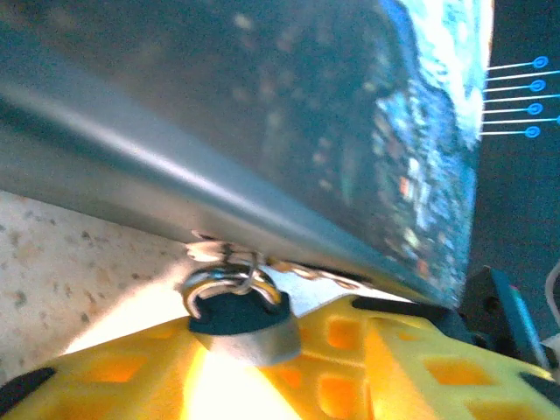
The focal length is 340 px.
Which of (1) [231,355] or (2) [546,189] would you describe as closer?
(1) [231,355]

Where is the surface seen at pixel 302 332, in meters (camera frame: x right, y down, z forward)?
(0.007, 0.039, 0.108)

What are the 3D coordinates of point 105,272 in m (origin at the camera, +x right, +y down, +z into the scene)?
(-0.050, 0.018, 0.097)

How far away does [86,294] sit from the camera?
0.305ft

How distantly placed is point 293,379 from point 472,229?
612 mm

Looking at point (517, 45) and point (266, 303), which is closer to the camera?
point (266, 303)

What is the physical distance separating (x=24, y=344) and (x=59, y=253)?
0.075 ft

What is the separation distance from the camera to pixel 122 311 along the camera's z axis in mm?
102

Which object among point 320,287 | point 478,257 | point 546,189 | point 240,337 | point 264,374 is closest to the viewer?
point 240,337

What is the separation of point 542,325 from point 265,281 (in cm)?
65.7

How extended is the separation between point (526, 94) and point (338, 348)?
0.646 meters

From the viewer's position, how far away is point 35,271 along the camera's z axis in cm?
8.3

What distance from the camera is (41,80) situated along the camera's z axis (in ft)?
0.101

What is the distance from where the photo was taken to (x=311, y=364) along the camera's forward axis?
0.334 feet

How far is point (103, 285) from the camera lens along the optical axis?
9.7 cm

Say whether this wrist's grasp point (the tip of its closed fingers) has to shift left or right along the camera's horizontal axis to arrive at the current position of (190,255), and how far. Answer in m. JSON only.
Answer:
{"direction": "left", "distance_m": 0.032}

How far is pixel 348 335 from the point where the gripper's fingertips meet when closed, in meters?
0.028

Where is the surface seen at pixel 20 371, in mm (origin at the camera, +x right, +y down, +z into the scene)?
(-63, 39, 82)

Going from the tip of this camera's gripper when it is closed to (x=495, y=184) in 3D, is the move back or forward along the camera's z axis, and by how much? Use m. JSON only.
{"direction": "forward", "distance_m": 0.493}

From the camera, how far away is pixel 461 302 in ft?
0.444

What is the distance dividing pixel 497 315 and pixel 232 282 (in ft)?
0.333

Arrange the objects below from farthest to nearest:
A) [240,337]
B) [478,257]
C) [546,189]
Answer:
1. [478,257]
2. [546,189]
3. [240,337]

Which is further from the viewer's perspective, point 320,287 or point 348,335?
point 320,287

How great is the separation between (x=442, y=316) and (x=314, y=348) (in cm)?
4.6

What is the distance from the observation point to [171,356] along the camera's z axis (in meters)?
0.069

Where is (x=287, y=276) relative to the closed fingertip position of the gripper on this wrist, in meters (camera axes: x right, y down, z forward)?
(0.003, -0.001, 0.079)

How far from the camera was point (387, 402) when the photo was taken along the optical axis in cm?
7.4
